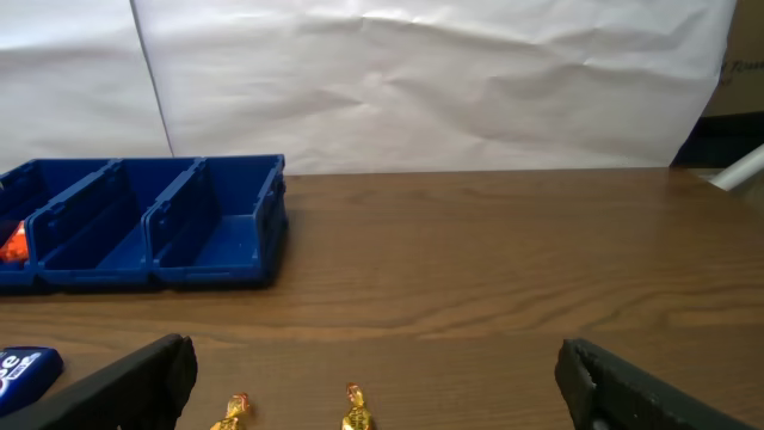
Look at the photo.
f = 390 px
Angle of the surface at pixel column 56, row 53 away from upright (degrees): 1 degree
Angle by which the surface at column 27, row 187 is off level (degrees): 88 degrees
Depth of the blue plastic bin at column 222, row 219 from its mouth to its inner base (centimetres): 8 centimeters
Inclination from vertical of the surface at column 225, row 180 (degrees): 2 degrees
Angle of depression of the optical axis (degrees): 29 degrees
